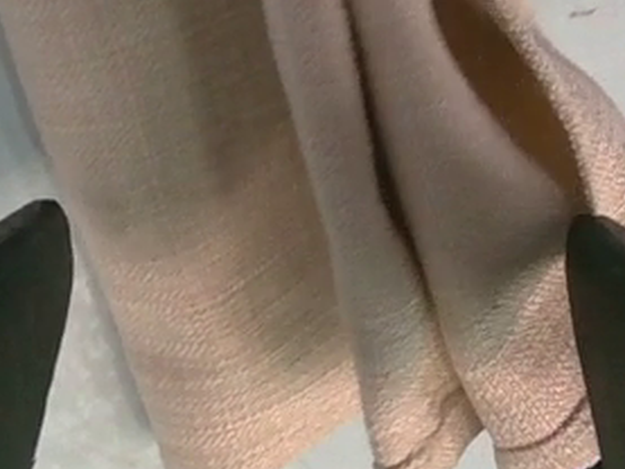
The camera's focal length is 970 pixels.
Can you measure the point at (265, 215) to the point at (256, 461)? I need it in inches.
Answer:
2
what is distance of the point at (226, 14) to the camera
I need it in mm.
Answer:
156
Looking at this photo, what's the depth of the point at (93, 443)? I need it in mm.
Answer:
193
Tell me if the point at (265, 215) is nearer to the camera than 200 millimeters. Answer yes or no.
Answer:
Yes.
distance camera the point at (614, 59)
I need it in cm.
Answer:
21
